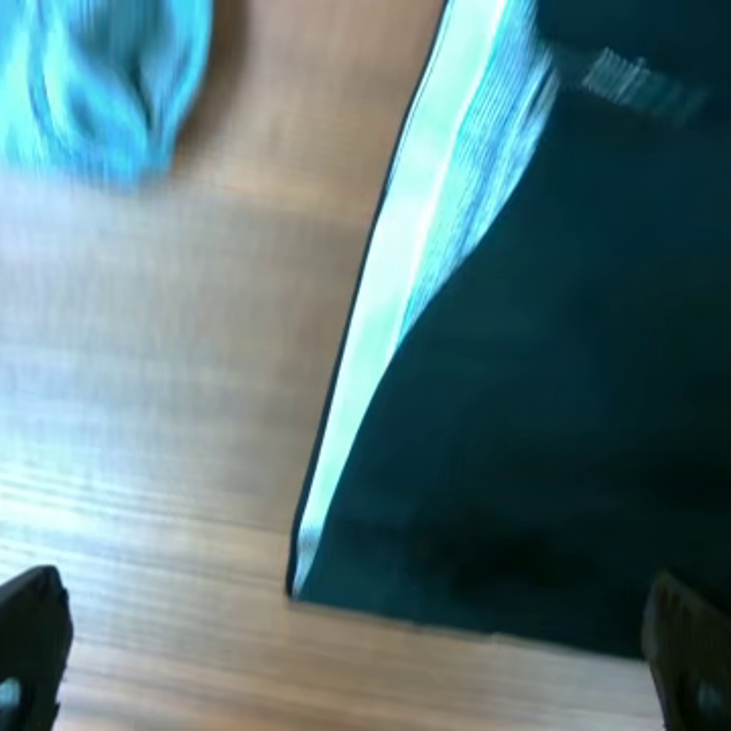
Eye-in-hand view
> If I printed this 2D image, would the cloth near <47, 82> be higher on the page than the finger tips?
Yes.
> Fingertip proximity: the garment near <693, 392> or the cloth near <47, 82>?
The cloth is closer.
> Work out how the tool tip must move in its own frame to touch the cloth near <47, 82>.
The gripper should go 8.9 cm left, 6.3 cm up and 13.3 cm forward.
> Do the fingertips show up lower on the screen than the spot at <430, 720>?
No.
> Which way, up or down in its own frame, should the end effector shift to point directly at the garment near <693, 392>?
It's down.
